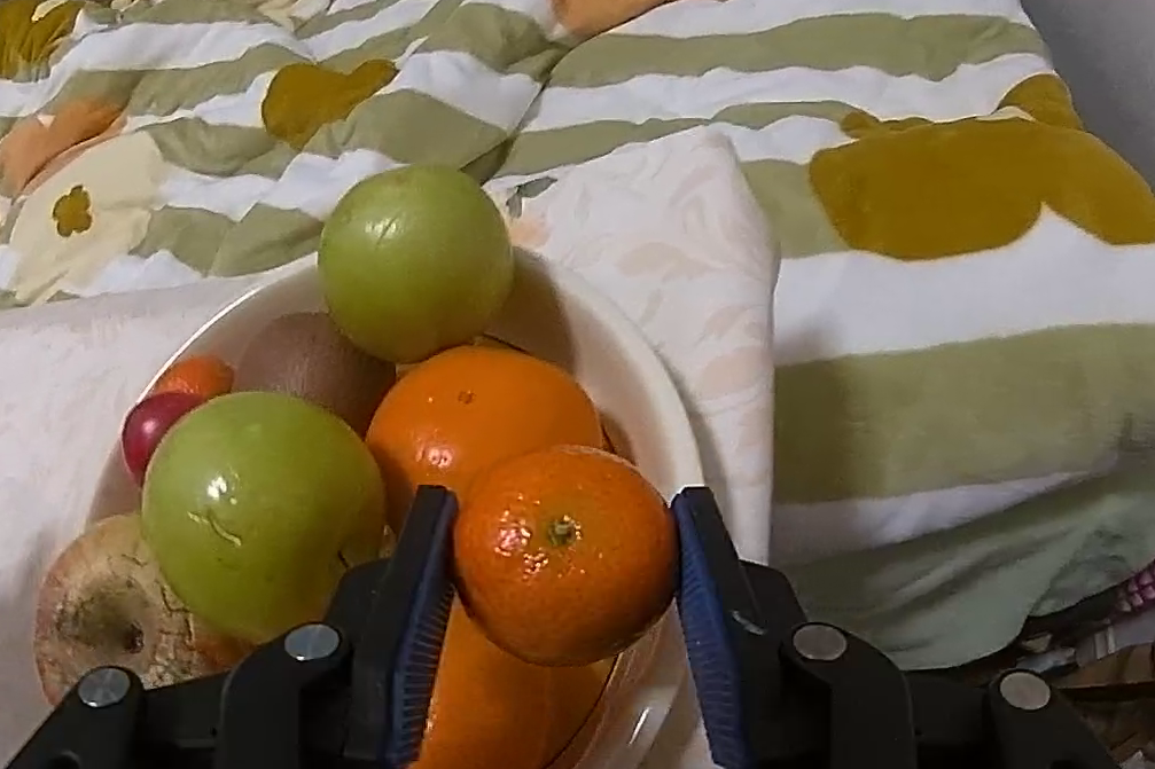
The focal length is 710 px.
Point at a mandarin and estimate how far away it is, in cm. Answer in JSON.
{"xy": [567, 550], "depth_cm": 10.4}
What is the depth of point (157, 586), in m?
0.139
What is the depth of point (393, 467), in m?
0.158
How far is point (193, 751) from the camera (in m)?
0.061
